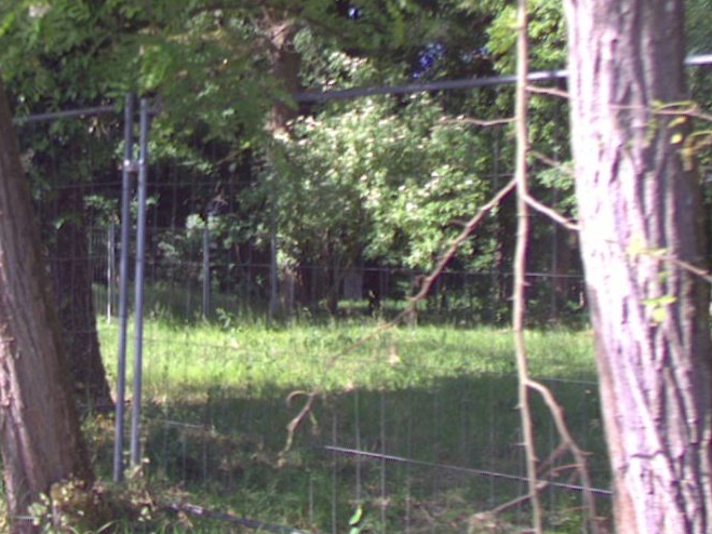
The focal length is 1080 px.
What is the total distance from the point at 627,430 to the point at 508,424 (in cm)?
74

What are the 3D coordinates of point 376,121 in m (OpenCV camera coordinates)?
(0.33, -2.75, 21.77)

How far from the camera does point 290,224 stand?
2301 centimetres

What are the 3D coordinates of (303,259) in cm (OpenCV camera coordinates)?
(-130, -17, 2668)

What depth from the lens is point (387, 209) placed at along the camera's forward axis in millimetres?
23024

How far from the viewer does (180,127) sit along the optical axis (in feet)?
15.1

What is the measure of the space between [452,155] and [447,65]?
19046 mm

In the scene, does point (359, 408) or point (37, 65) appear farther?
point (359, 408)

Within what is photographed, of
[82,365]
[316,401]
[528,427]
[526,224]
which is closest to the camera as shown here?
[82,365]

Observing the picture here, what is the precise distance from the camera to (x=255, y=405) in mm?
7984

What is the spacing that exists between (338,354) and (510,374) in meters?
2.96

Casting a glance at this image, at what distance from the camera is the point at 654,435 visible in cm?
821

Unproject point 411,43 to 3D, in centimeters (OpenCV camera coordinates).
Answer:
(45, -192, 998)

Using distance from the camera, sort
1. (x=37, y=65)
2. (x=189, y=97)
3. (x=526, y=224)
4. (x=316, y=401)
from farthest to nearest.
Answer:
(x=526, y=224)
(x=316, y=401)
(x=37, y=65)
(x=189, y=97)

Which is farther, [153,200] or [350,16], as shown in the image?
[350,16]

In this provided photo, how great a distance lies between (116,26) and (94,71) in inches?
9.3

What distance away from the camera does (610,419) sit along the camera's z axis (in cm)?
907

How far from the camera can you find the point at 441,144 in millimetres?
21973

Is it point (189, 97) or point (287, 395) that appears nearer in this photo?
point (189, 97)

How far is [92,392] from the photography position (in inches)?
278

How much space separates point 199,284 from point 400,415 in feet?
53.8

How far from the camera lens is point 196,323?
18.4 metres

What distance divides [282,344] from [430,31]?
254 inches
